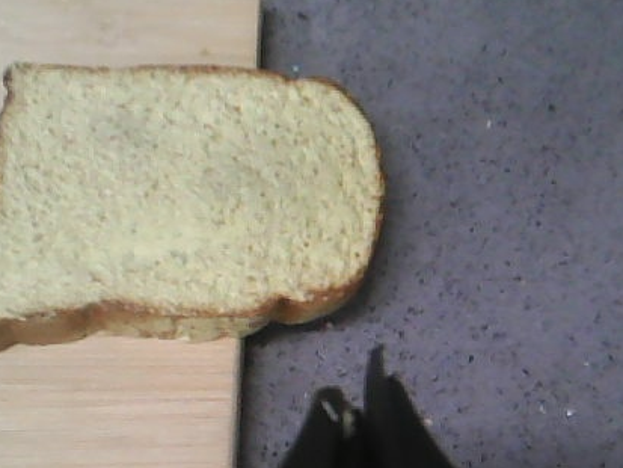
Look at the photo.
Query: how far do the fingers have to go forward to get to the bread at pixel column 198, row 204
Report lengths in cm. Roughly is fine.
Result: 16 cm.
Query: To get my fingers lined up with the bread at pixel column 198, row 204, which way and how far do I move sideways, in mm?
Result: Left: 59 mm.
